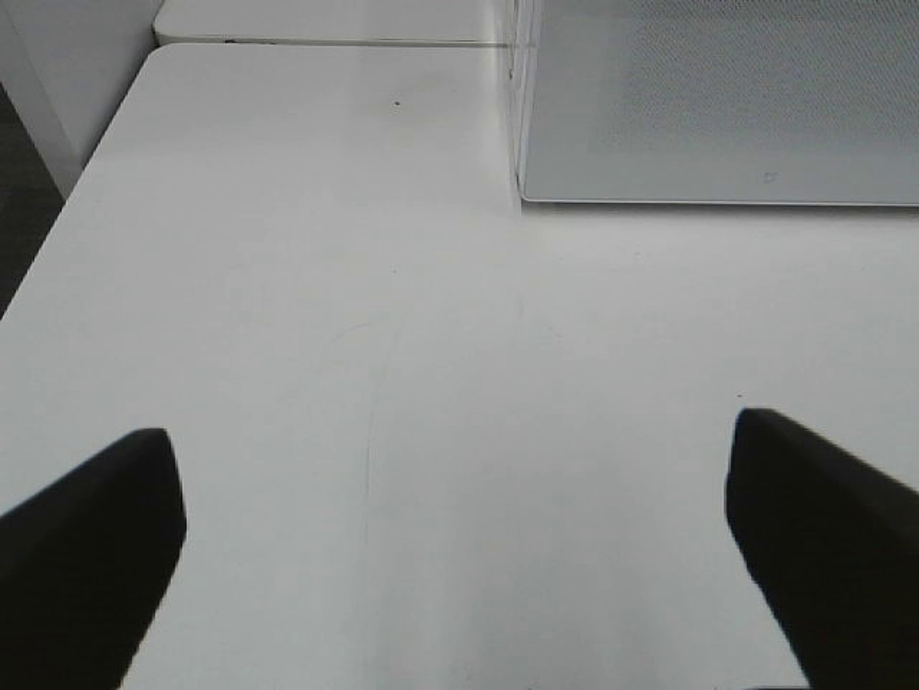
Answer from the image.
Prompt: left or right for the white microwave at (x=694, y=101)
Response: right

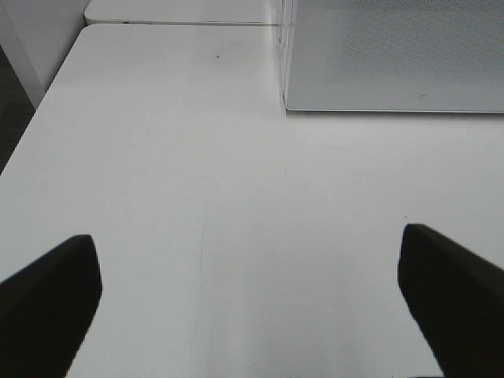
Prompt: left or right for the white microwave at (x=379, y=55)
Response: right

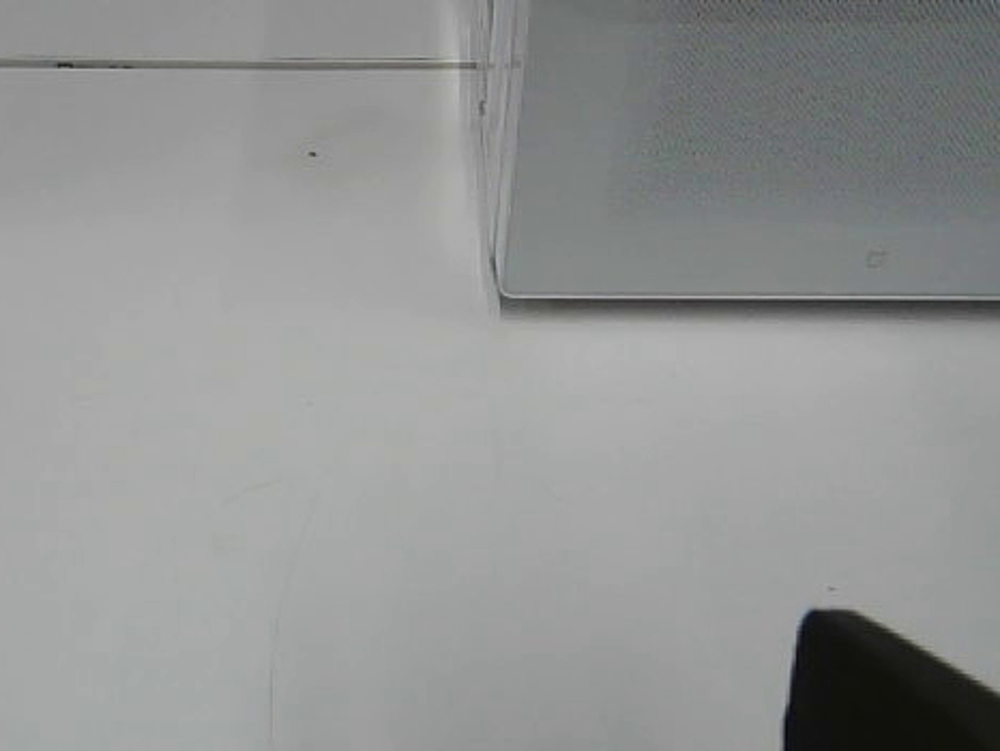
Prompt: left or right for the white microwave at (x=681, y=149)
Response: right

